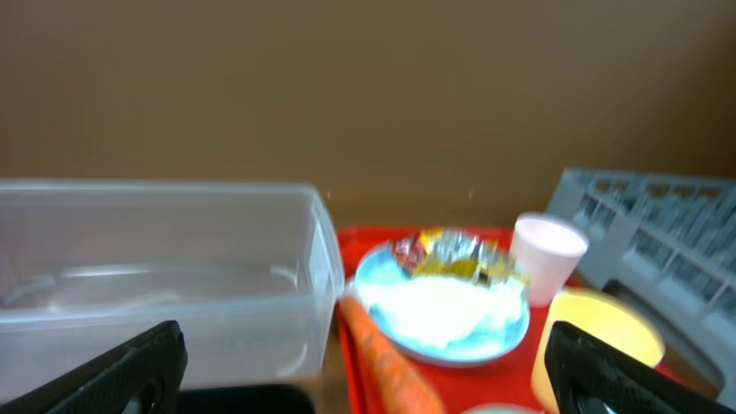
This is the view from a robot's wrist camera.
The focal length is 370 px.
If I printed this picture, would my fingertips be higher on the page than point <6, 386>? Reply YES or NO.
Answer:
YES.
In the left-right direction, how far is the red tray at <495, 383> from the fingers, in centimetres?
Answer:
Best guess: 11.1 centimetres right.
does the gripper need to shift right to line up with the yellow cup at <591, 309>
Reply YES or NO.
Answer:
YES
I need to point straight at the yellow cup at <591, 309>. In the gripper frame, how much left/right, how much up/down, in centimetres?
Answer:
It's 18.9 centimetres right and 14.2 centimetres down in the gripper's frame.
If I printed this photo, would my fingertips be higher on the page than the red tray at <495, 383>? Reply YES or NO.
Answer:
YES.
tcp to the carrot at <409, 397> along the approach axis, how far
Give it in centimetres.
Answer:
10.7 centimetres from the fingertips.
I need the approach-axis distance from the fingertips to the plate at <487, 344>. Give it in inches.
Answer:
Estimated 7.4 inches.
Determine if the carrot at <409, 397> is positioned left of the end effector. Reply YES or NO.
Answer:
NO
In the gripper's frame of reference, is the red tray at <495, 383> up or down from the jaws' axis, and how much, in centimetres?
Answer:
The up/down offset of the red tray at <495, 383> from the tool axis, in the gripper's own frame, is 20.9 centimetres down.
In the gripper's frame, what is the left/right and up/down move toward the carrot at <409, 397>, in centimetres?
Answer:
In gripper coordinates, pointing the fingers straight at the carrot at <409, 397> calls for a shift of 3.0 centimetres right and 16.4 centimetres down.
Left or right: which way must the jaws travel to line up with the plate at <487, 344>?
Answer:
Right, judging by the image.
